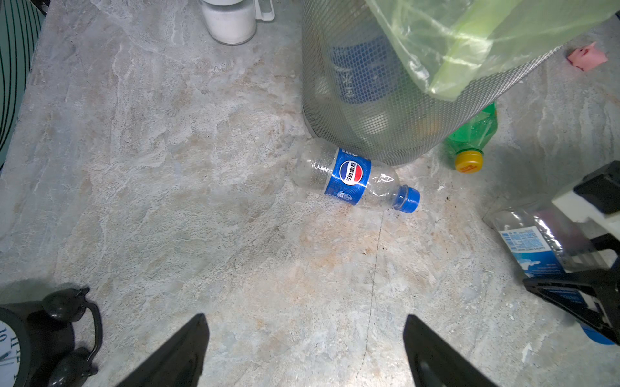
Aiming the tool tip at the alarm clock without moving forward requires 232 millimetres to the left and 137 millimetres down.
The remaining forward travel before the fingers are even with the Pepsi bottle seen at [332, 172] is 173 millimetres.
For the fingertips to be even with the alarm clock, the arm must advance 60 millimetres.
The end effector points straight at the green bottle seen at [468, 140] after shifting 224 millimetres to the right and 23 millimetres up.
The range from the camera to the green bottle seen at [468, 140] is 294 millimetres.
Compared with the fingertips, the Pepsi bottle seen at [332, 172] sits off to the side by 34 millimetres to the right.
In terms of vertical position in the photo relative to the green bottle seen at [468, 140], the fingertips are further down.
